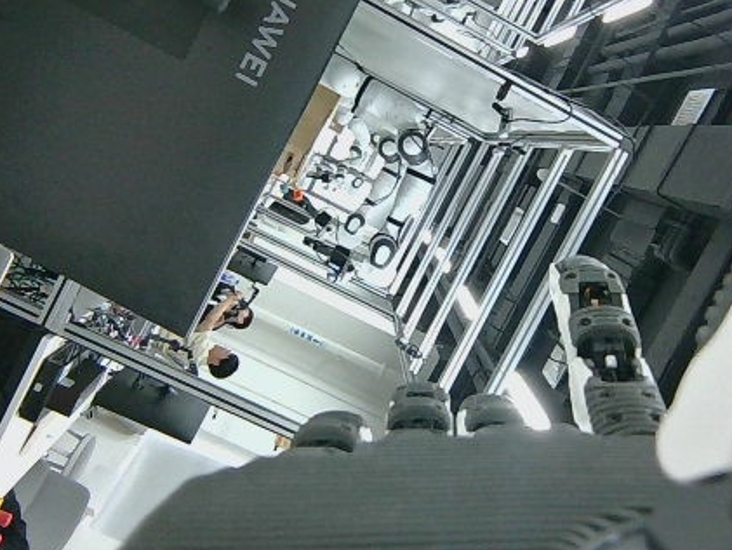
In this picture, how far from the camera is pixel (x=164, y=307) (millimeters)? It's 694 millimeters away.
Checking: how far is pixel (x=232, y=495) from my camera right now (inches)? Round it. About 5 inches from the camera.
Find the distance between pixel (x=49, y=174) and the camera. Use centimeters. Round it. Maybe 69 centimeters.
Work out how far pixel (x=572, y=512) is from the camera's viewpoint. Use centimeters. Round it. Pixel (x=572, y=512) sits about 10 centimeters away.
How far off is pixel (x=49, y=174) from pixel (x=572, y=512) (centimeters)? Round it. About 67 centimeters, straight-line.
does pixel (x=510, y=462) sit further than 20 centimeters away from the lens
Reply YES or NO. NO
